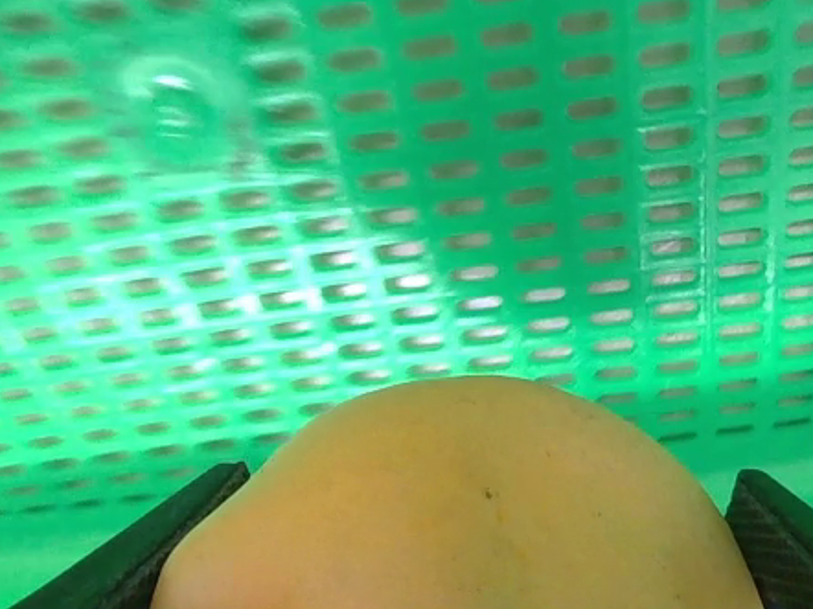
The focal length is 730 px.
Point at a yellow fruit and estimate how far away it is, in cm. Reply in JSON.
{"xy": [466, 541], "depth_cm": 7.4}
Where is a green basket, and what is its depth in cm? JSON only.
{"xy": [674, 124], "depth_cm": 11.6}
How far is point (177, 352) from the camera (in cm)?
13.8
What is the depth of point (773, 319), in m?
0.135
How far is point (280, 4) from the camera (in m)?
0.107
